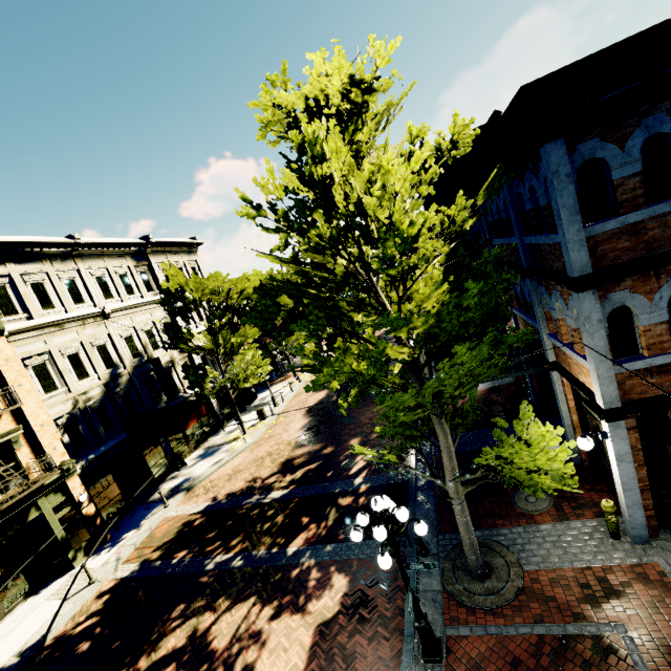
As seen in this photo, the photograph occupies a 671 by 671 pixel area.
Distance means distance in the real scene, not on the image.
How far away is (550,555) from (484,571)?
1.59m

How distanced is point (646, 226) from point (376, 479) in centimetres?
1105

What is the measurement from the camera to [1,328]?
13594 mm

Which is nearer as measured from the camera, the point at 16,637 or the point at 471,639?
the point at 471,639

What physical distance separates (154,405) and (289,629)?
1583cm

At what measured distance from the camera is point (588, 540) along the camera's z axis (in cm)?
790

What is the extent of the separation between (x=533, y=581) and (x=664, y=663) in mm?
2182

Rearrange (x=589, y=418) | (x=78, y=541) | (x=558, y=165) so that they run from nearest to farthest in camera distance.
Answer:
1. (x=558, y=165)
2. (x=589, y=418)
3. (x=78, y=541)

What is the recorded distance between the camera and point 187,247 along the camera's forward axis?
2677cm

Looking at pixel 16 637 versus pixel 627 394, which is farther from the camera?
pixel 16 637

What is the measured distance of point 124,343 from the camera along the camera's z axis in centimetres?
1973

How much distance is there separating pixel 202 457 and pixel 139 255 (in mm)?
13952

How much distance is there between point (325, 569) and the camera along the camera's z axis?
982cm

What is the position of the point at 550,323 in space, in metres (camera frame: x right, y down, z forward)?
(6.02, -0.34, 9.37)

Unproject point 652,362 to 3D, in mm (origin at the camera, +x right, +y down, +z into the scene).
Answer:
(6178, 521, 6535)

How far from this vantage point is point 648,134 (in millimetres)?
5746

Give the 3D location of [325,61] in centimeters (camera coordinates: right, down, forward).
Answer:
(-33, -903, 1105)

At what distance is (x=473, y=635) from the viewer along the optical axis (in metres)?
6.89

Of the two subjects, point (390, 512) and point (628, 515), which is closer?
point (390, 512)

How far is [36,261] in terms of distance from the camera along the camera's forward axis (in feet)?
53.8

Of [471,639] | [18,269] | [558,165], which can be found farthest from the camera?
[18,269]

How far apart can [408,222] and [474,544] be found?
7.42 m

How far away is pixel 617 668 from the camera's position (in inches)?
225
